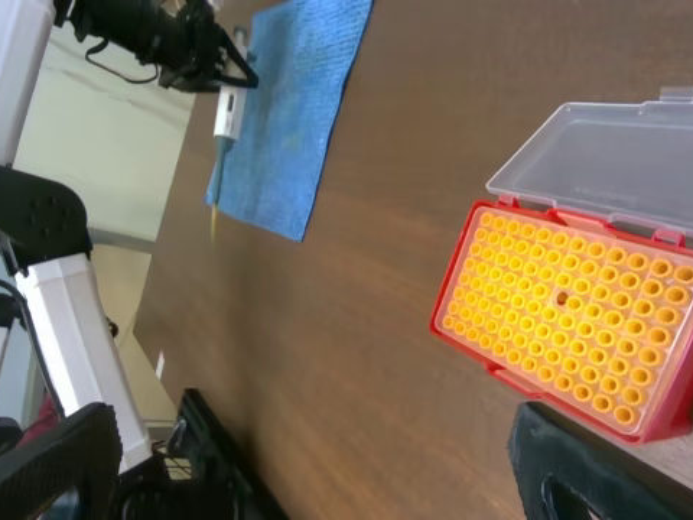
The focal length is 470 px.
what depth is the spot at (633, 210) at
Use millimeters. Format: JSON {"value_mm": 259}
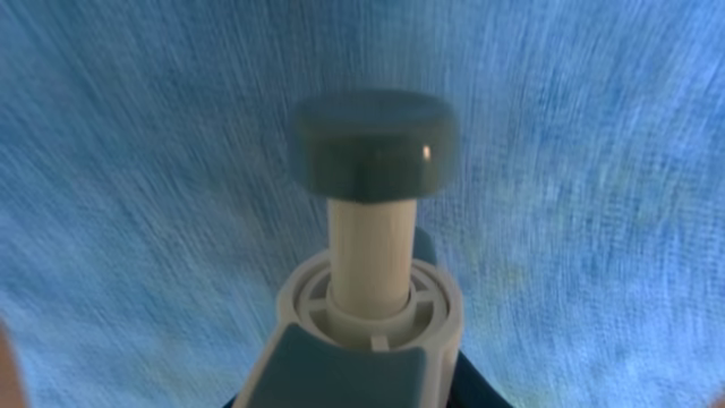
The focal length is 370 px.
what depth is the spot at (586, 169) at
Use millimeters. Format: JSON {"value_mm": 104}
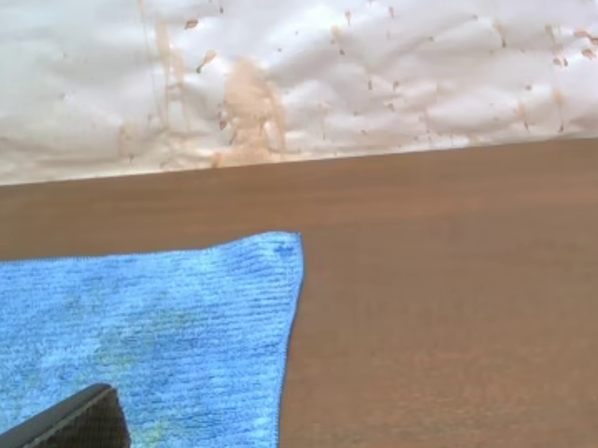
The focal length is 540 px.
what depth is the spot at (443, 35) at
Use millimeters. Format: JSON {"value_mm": 548}
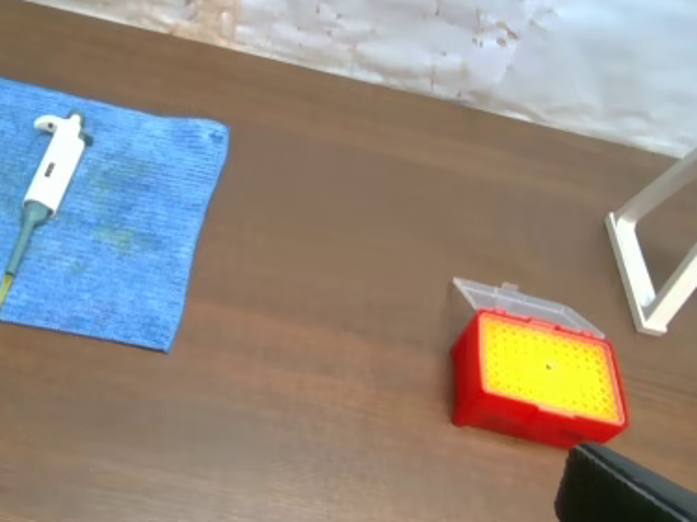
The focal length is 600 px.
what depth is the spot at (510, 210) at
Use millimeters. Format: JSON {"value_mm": 734}
